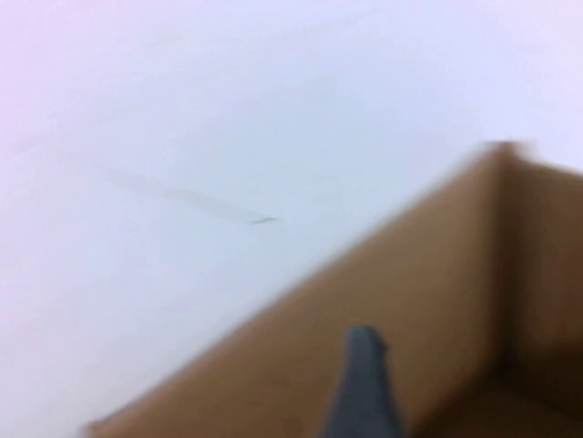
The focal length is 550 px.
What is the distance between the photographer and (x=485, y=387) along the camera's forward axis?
0.431 ft
